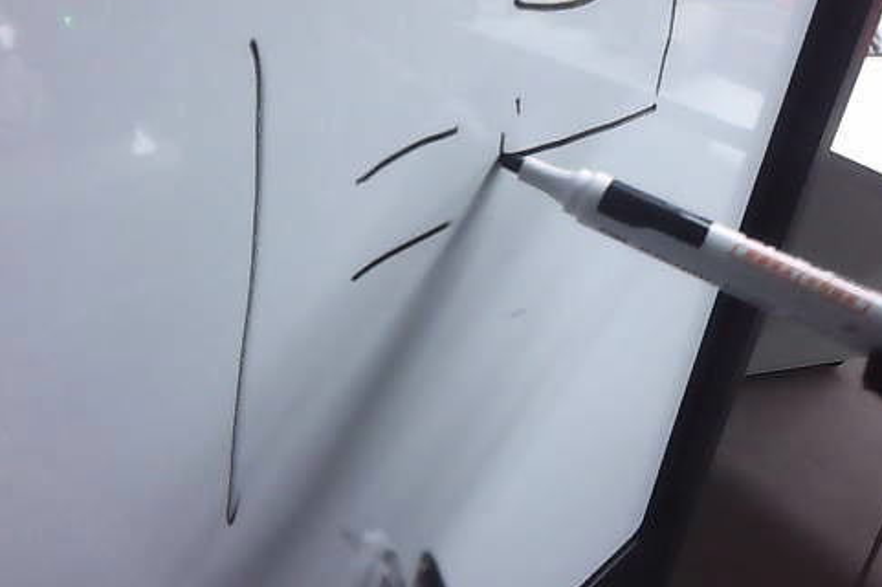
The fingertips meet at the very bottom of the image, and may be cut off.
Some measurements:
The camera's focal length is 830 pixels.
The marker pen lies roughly 142 millimetres from the fingertips.
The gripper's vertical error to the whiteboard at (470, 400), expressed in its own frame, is 102 millimetres down.
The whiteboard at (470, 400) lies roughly 188 millimetres from the fingertips.
